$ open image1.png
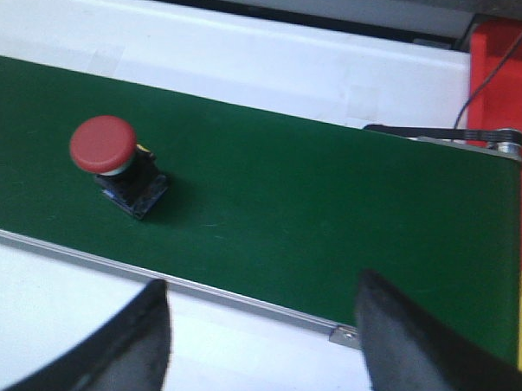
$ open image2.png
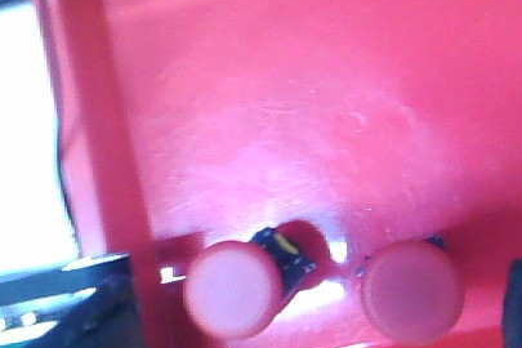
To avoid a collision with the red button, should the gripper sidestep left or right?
left
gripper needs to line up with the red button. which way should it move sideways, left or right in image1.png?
left
